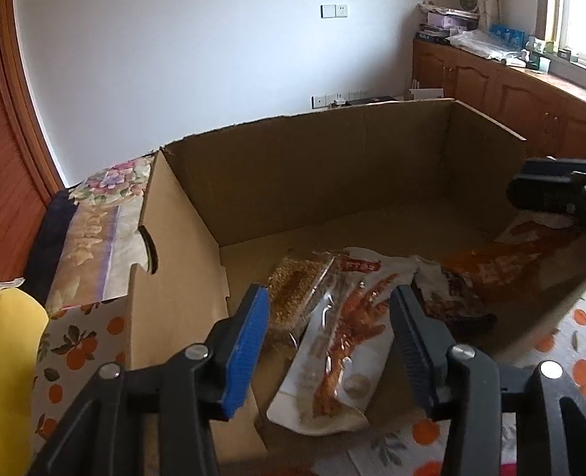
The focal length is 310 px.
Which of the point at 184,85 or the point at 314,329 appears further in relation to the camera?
the point at 184,85

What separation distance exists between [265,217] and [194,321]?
0.15 metres

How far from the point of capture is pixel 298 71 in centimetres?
171.3

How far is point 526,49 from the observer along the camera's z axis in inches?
43.09

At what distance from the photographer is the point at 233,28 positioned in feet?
4.70

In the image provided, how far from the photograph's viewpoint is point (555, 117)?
3.005 feet

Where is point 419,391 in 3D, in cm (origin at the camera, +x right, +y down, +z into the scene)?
(3.3, 4.3, 7.2)

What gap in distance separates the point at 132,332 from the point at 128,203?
0.85 metres

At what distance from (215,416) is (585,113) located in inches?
58.13

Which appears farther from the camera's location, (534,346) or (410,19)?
(410,19)

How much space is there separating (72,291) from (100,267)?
0.334 feet

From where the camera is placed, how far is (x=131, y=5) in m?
1.15

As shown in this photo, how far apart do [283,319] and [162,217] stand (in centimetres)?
11.2

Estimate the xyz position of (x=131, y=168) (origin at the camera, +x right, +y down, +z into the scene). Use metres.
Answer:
(-0.595, -0.237, 0.995)

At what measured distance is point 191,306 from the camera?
19.0 centimetres

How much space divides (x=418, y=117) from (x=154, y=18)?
1.71 metres

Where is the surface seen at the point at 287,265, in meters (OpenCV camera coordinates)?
(-0.005, 0.024, 0.269)

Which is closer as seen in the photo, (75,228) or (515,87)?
(75,228)

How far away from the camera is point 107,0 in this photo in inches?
42.24

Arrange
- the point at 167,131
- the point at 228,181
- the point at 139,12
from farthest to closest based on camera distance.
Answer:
the point at 167,131 → the point at 139,12 → the point at 228,181

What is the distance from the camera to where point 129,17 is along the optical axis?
119.5cm

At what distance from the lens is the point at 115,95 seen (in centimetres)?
147.0

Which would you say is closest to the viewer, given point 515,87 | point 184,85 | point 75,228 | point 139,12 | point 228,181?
point 228,181
